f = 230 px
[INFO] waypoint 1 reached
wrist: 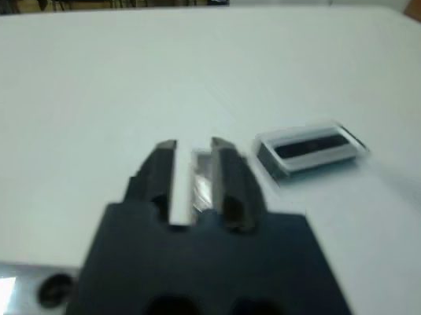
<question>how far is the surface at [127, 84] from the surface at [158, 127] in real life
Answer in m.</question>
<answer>0.120 m</answer>
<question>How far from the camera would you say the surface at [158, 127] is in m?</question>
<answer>0.293 m</answer>
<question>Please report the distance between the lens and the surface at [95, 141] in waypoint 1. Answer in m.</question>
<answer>0.264 m</answer>
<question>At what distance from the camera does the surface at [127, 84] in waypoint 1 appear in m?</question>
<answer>0.361 m</answer>
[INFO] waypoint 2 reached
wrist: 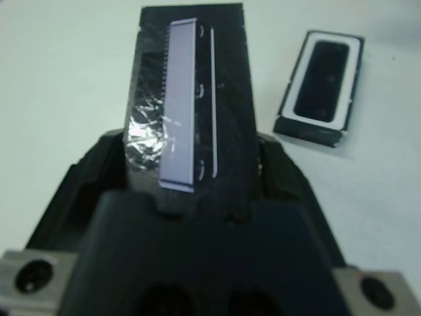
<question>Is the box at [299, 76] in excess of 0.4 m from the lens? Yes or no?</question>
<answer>No</answer>
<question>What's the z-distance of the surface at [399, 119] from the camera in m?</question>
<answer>0.198 m</answer>
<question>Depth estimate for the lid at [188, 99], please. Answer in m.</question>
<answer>0.097 m</answer>
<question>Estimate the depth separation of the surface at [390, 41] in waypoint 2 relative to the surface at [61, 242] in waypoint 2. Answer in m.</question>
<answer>0.181 m</answer>
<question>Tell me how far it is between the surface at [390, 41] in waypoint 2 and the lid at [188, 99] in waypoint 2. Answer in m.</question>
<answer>0.253 m</answer>
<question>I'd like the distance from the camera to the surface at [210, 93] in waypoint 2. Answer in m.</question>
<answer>0.098 m</answer>
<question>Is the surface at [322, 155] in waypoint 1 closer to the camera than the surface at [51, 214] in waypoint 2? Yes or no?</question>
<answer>No</answer>
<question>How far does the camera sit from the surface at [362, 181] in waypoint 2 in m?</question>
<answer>0.179 m</answer>
